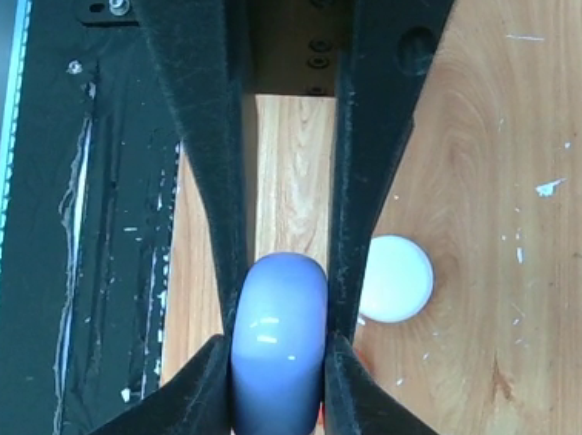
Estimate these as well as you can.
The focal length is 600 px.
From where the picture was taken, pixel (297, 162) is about 0.377 m away.
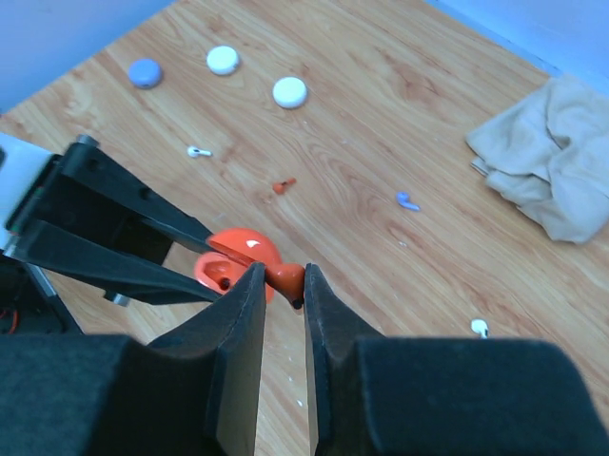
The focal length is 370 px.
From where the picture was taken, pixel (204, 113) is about 0.551 m away.
